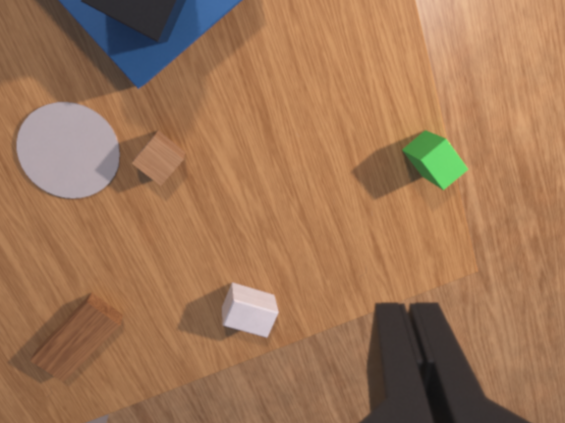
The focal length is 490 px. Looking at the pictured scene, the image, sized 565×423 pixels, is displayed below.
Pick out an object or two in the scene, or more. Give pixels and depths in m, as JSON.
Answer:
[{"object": "block", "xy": [141, 0], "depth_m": 0.290}, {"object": "coaster", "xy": [68, 149], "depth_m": 0.428}]

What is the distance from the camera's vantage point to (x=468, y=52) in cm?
119.0

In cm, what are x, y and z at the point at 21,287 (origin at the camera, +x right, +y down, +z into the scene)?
(-25.0, 7.2, 46.8)

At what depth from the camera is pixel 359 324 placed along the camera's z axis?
140.3cm

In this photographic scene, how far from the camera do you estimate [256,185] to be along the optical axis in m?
0.47

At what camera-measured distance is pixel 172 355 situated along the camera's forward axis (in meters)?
0.52

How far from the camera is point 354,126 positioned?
461mm

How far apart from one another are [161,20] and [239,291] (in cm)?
27.2

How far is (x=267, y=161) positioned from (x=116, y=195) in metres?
0.14

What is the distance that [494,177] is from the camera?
4.297 ft

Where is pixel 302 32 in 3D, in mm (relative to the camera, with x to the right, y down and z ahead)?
(17, -157, 427)

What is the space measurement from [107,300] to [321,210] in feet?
0.76

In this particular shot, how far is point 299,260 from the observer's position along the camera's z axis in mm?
499

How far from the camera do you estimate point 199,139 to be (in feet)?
1.46
